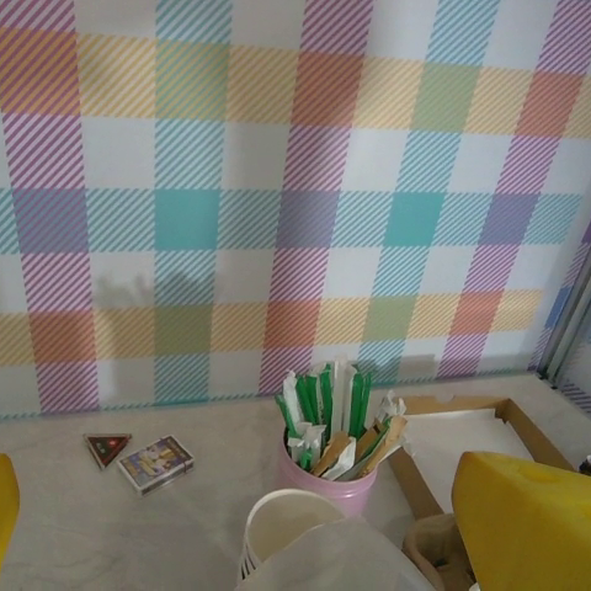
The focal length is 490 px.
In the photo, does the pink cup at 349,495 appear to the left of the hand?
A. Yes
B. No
B
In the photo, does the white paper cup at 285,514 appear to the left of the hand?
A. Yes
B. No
B
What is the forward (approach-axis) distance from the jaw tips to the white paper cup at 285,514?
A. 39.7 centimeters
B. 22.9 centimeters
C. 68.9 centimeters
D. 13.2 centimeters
B
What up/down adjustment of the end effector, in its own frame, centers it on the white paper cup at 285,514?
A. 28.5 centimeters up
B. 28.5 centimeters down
B
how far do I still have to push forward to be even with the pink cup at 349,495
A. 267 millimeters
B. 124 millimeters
A
